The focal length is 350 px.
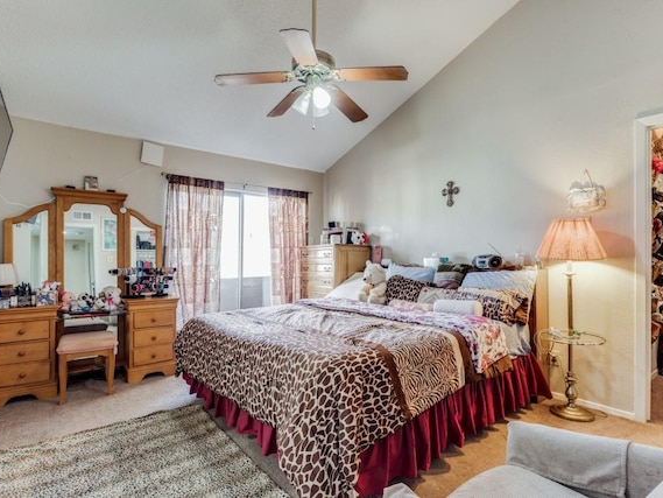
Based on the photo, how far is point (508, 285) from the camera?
9.56 feet

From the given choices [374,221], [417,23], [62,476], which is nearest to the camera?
[62,476]

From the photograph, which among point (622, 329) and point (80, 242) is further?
point (80, 242)

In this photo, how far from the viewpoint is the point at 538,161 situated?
3045 mm

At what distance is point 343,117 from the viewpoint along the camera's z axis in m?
4.20

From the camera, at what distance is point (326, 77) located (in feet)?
7.48

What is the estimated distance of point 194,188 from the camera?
4.20m

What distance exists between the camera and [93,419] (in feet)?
8.52

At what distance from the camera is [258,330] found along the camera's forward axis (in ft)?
7.68

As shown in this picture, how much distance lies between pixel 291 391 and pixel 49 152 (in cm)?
345

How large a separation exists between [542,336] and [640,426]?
2.63ft

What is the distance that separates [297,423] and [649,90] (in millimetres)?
3191

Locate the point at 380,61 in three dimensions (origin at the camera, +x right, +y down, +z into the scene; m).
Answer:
(0.48, -1.82, 3.42)

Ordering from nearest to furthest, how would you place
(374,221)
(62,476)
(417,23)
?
(62,476) → (417,23) → (374,221)

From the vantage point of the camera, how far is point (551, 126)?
296 cm

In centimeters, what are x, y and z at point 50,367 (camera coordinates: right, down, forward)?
(-240, 102, 305)

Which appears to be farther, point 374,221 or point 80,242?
point 374,221

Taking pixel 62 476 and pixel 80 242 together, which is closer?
pixel 62 476

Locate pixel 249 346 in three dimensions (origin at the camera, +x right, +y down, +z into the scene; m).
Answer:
(-0.48, 0.58, 2.11)

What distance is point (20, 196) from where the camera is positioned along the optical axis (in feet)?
10.8

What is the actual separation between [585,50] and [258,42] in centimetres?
262

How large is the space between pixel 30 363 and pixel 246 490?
238 cm

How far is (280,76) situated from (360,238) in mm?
2582
